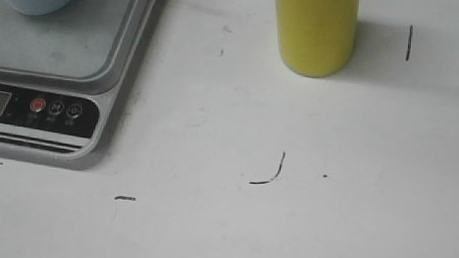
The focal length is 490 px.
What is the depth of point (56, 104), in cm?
37.3
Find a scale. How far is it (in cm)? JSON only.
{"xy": [53, 69], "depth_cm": 36.9}
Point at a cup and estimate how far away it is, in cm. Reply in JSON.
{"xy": [316, 2], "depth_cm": 32.5}
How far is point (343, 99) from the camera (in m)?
0.399
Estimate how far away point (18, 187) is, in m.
0.370
